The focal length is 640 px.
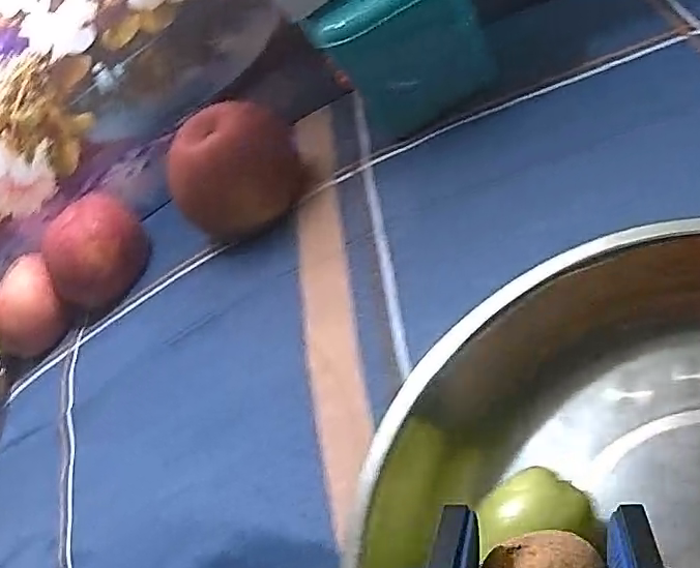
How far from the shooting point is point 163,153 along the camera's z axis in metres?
0.44

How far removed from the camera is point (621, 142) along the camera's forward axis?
27.4 cm

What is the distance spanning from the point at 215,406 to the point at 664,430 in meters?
0.21

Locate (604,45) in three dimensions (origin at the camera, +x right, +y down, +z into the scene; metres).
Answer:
(0.134, -0.140, 0.322)

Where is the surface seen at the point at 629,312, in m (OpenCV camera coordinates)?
(0.100, 0.009, 0.213)

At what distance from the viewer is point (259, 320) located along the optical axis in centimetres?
32.9

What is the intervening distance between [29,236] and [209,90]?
193 mm

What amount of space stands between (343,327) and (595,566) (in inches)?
7.79

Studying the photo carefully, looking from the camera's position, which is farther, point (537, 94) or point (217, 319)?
point (217, 319)

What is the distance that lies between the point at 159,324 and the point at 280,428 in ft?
0.44

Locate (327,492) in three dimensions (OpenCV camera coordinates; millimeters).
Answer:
(-12, 84, 251)

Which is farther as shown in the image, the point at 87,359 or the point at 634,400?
the point at 87,359

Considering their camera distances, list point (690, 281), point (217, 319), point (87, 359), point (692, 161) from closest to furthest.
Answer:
point (690, 281) → point (692, 161) → point (217, 319) → point (87, 359)

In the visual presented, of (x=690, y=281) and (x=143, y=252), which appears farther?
(x=143, y=252)

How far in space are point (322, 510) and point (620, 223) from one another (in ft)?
0.57

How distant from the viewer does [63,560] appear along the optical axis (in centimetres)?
32.8

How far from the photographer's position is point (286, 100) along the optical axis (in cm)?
41.7

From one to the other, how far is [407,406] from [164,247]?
265 millimetres

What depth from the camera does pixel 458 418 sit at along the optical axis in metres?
0.22

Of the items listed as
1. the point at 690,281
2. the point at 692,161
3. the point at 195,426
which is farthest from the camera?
the point at 195,426

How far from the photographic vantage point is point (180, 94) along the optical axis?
0.41 m

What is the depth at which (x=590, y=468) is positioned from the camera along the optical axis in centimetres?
20.3

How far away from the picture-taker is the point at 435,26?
0.31m
